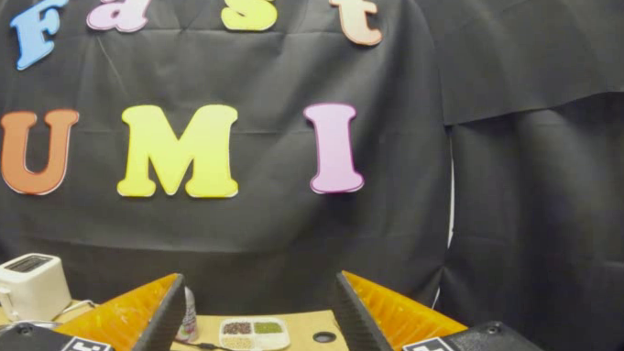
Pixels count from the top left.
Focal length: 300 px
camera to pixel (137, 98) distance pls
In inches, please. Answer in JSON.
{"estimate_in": 29.7}
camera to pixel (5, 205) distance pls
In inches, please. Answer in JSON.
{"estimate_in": 22.2}
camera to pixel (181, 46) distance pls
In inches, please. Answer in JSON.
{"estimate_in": 31.7}
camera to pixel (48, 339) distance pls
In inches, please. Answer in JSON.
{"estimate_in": 1.9}
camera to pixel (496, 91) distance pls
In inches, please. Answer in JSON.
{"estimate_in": 29.2}
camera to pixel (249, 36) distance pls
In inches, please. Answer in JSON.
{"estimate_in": 34.3}
